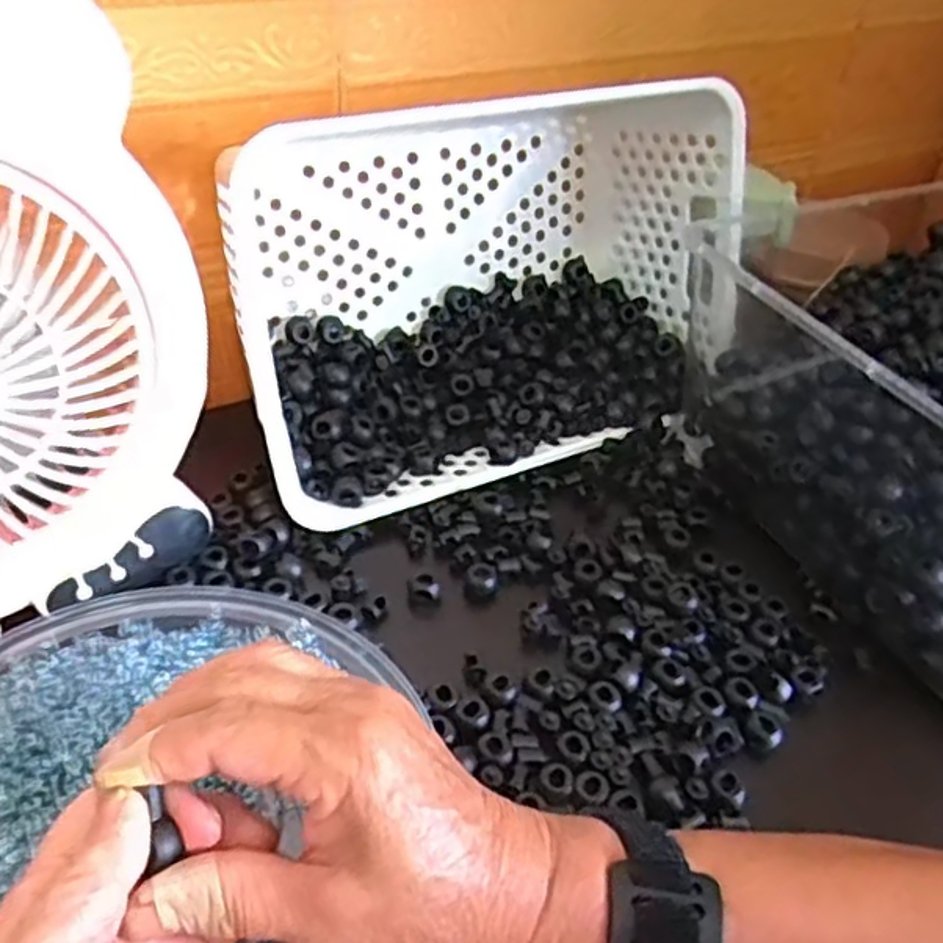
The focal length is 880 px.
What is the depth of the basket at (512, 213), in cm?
54.8
